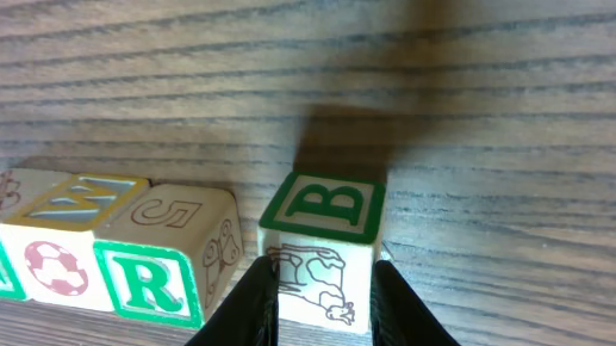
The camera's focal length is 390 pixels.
What's the cow-picture cube near (321,217)'s width? (Unit: metres) Return JSON.
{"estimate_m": 0.029}
